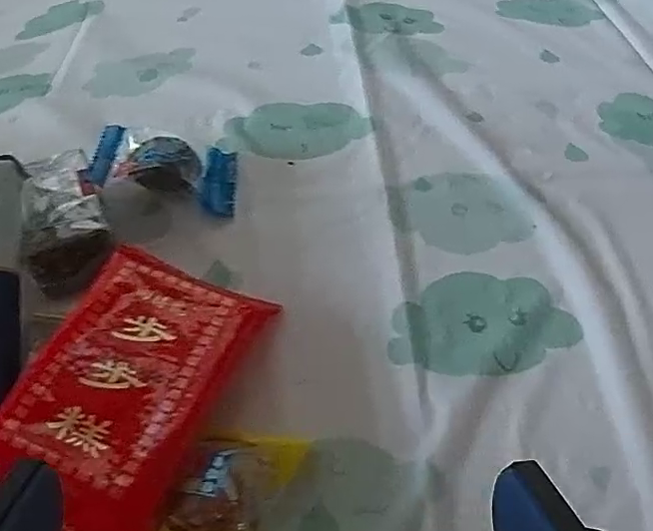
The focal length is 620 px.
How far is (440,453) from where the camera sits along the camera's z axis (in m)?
0.177

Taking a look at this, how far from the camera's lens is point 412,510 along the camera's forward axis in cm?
16.6

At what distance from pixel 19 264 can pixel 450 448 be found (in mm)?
158

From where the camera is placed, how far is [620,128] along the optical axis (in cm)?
27.3

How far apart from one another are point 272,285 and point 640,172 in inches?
6.82

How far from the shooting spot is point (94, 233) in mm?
212

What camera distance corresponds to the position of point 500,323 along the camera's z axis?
206 millimetres

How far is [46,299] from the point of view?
22.2 cm

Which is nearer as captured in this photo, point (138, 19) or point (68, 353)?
point (68, 353)

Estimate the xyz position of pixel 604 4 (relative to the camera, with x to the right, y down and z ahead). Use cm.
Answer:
(19.1, -17.7, 36.1)

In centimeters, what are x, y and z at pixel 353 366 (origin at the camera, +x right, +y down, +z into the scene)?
(0.9, 3.3, 19.9)

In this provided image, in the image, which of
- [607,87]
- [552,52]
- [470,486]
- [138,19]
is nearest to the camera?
[470,486]

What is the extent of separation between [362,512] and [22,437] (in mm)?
98

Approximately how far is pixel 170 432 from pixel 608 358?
5.68 inches

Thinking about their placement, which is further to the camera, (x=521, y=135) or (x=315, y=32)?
(x=315, y=32)

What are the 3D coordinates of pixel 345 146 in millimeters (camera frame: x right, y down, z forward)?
(9, -53, 272)

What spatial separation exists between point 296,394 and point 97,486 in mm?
72

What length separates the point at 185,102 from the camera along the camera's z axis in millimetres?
304

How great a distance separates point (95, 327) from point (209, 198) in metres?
0.087

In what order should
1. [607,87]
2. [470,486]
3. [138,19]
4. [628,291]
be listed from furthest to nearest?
[138,19] → [607,87] → [628,291] → [470,486]

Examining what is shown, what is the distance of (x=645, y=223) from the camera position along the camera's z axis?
233 mm

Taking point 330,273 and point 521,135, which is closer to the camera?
point 330,273

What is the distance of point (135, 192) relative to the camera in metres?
0.262
